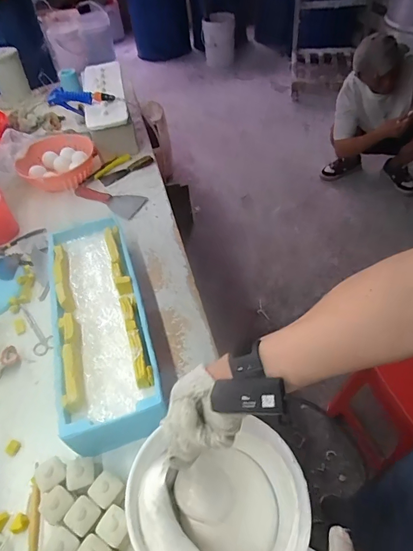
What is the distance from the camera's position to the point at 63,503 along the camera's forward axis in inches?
21.27

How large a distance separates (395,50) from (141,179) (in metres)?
1.245

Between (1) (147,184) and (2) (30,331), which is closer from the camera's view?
(2) (30,331)

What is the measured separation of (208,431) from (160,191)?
793 millimetres

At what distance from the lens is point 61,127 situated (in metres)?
1.463

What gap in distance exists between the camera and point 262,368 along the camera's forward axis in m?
0.396

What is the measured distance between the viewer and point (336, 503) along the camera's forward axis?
1193 mm

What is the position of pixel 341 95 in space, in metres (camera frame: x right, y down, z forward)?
(0.653, -0.868, 1.835)

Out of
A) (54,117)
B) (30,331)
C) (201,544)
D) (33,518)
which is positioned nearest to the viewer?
(201,544)

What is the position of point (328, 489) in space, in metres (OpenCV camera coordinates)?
(0.405, 0.708, 1.258)

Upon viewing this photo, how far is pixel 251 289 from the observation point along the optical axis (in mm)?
1824

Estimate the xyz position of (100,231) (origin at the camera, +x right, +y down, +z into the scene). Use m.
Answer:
(-0.245, -0.102, 0.876)

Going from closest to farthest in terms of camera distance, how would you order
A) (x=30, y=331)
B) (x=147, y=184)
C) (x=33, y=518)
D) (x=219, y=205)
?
(x=33, y=518)
(x=30, y=331)
(x=147, y=184)
(x=219, y=205)

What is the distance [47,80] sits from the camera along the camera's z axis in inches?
64.72

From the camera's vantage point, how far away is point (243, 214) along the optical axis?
86.94 inches

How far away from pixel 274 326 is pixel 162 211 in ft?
2.908

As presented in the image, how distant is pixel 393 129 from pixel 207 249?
98.9 cm

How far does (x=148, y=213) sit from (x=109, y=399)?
1.827 feet

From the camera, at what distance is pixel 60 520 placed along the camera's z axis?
0.529 metres

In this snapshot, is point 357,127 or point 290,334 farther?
point 357,127

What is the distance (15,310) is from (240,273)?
3.843ft

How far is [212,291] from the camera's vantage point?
1.776 meters

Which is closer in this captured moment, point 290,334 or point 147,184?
point 290,334
